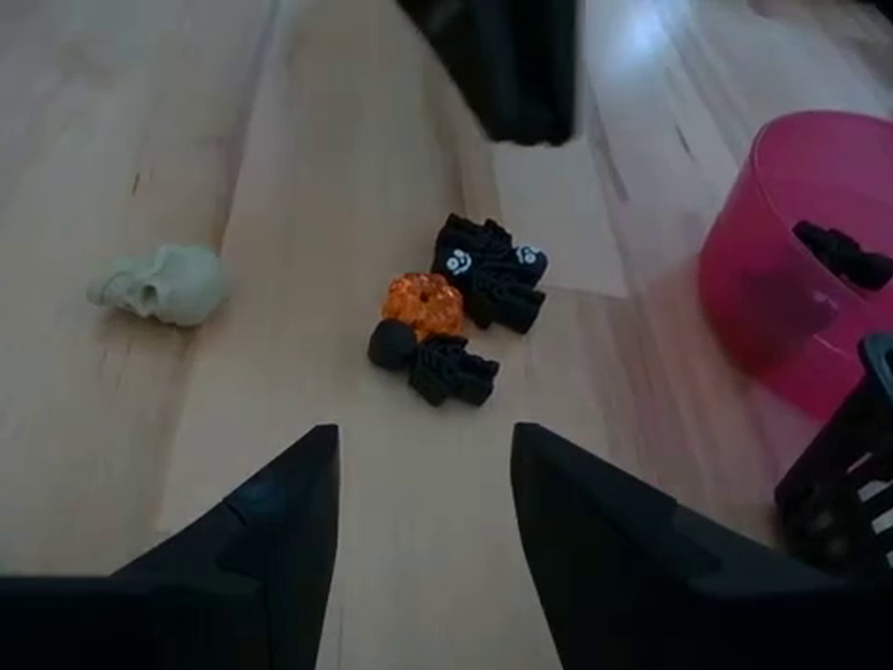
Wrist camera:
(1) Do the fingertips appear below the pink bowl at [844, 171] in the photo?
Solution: yes
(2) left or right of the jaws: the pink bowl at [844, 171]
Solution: right
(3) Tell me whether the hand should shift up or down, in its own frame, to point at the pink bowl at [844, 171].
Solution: up
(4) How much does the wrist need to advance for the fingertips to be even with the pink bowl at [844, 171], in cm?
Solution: 13.5
